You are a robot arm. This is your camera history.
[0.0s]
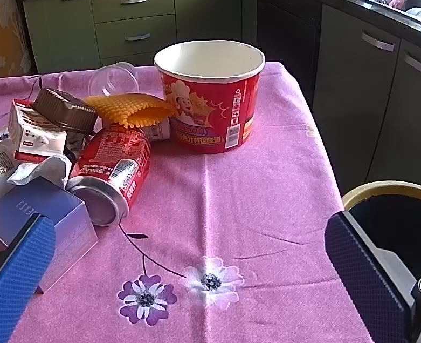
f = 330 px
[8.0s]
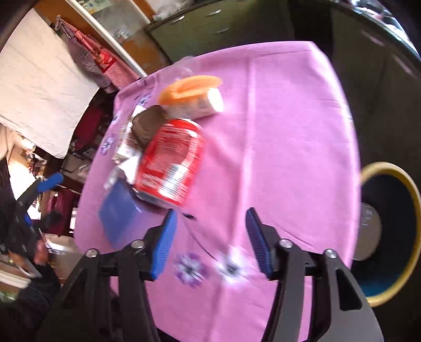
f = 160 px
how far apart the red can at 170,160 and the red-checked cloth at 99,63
1277 mm

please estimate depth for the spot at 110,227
184 mm

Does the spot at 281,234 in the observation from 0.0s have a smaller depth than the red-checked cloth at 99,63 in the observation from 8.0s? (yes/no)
Yes

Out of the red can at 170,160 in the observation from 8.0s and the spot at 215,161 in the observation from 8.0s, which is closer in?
The red can at 170,160 in the observation from 8.0s

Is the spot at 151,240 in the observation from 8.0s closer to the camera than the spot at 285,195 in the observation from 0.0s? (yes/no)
Yes

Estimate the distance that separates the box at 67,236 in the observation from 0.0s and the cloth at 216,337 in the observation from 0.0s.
143 mm

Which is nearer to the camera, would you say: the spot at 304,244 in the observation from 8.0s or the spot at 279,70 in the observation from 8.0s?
The spot at 304,244 in the observation from 8.0s

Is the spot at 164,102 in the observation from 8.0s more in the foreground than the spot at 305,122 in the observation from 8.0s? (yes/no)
No

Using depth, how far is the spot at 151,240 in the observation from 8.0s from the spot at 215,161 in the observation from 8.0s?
151 mm

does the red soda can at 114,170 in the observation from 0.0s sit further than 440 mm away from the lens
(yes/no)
No

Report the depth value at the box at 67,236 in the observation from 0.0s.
254 mm

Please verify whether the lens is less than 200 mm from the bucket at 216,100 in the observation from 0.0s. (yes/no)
No

